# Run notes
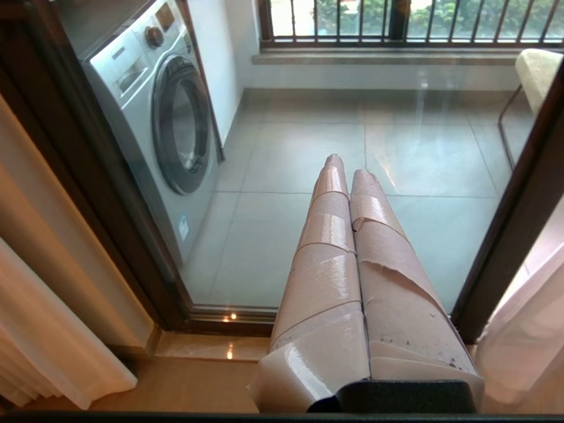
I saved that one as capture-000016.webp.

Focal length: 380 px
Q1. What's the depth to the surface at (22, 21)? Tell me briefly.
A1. Maybe 19.3 inches.

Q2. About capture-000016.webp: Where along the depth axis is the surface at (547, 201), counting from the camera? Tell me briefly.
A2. Approximately 26.2 inches.

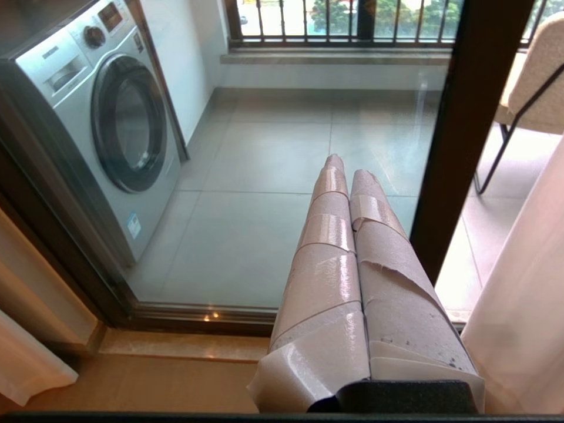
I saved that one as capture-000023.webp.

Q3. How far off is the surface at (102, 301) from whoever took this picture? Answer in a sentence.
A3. I'd estimate 41.1 inches.

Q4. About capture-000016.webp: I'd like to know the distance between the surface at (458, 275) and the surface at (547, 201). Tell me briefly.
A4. ~12.7 inches

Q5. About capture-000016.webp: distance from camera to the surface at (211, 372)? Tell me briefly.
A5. Maybe 47.2 inches.

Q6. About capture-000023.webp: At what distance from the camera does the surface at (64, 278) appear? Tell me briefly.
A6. Depth: 37.6 inches.

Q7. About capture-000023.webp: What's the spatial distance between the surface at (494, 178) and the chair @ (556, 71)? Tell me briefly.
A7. Roughly 23.9 inches.

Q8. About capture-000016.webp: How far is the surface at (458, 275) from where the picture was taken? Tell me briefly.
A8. Estimated at 36.5 inches.

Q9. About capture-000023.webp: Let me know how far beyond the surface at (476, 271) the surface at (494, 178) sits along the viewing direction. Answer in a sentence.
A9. The surface at (494, 178) is 10.8 inches farther back.

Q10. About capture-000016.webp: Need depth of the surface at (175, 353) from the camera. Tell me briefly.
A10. Looks like 49.1 inches.

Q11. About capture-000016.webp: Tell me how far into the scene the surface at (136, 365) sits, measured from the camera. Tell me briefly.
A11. Close to 48.7 inches.

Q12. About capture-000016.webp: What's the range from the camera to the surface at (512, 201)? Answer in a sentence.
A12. I'd estimate 27.3 inches.

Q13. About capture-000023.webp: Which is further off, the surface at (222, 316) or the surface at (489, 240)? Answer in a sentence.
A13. The farther one is the surface at (489, 240).

